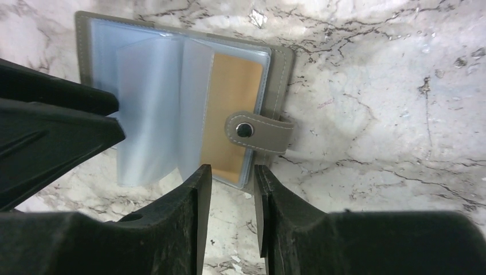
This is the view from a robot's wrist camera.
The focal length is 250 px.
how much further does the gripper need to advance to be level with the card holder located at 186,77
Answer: About 6.3 centimetres, forward only.
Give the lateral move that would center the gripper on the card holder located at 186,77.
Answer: 3.3 centimetres left to line up with the card holder located at 186,77.
